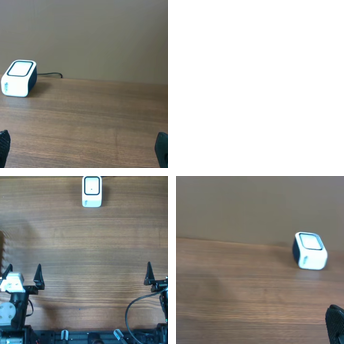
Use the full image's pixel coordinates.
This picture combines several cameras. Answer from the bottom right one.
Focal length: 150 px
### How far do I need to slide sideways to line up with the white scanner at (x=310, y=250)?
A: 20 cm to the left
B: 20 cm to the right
B

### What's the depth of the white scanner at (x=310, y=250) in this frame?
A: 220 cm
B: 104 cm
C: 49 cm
C

